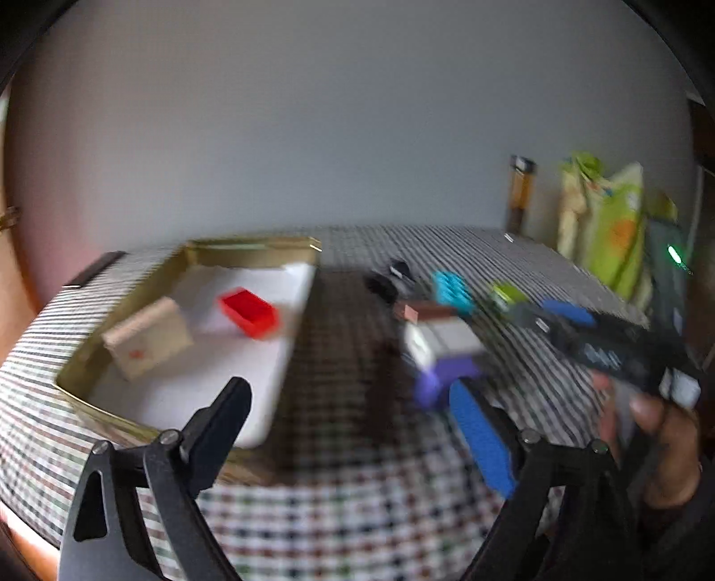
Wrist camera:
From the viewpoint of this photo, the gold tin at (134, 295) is 9 inches away.
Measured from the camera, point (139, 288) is 9 inches away.
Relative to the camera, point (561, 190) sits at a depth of 24 inches.
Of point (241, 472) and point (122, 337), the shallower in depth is point (241, 472).
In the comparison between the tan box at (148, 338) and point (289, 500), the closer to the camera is point (289, 500).
